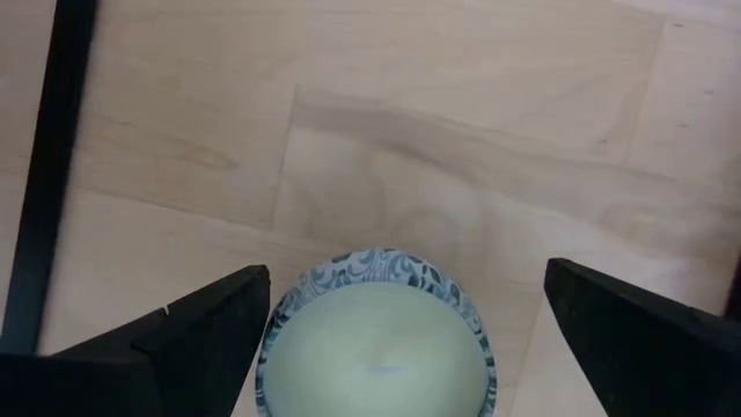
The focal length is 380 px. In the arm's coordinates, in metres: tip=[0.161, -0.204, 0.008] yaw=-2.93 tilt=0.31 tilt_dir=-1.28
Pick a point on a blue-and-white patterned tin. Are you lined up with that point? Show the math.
Blue-and-white patterned tin: at (373, 336)
Spot straight below the gripper: (409, 274)
Error right in the picture ≈ -0.010 m
Error up in the picture ≈ -0.012 m
Picture right, in the arm's axes = (cos(yaw), sin(yaw)) = (cos(-2.93), sin(-2.93)) = (-0.978, -0.210)
Picture up, in the arm's axes = (-sin(yaw), cos(yaw)) = (0.210, -0.978)
Move = error right × picture right + error up × picture up = -0.010 × (-0.978, -0.210) + (-0.012) × (0.210, -0.978) = (0.007, 0.014) m
New position = tip + move = (0.161, -0.204) + (0.007, 0.014) = (0.168, -0.190) m
Distance to move = √(0.007² + 0.014²) = 0.016 m
Lined up (within 0.02 m)? 0.016 < 0.02, so yes
